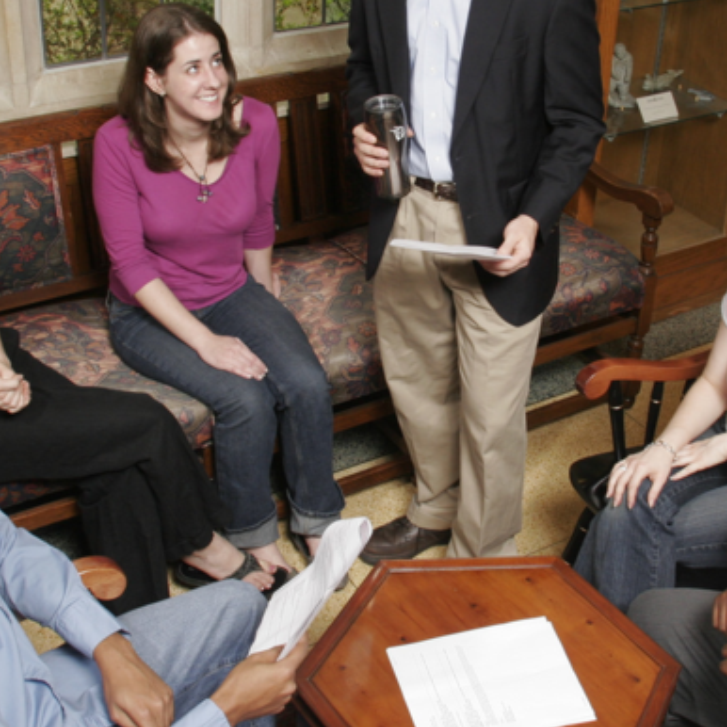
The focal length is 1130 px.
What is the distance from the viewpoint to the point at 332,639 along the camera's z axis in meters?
2.01

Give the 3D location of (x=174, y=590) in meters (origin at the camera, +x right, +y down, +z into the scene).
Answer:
(-0.47, 0.56, 2.81)

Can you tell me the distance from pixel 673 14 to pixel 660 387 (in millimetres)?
1626

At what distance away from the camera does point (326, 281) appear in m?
3.12

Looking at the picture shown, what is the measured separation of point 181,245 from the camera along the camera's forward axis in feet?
8.94

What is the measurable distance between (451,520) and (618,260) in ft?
3.10

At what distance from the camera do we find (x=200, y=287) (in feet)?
9.15

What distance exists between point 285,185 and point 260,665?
6.07ft

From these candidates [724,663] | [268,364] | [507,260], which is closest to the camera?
[724,663]

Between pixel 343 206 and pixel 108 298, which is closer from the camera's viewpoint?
pixel 108 298

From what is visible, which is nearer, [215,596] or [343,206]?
[215,596]

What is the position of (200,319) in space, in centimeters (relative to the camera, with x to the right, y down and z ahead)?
(-41, -11, 282)

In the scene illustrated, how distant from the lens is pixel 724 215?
4004mm

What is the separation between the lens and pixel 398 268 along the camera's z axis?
8.53 feet

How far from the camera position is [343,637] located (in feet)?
6.61

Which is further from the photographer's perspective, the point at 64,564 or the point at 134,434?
the point at 134,434

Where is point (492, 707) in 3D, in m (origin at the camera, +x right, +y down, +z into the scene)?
(0.21, 0.56, 1.88)

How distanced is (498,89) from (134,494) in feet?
3.90

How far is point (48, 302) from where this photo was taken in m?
3.17

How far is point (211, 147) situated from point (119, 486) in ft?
2.70

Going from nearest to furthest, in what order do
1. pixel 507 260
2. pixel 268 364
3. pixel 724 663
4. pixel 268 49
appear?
1. pixel 724 663
2. pixel 507 260
3. pixel 268 364
4. pixel 268 49

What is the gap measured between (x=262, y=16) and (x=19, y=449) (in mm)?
1527

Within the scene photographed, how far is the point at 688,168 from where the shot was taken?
3.97m
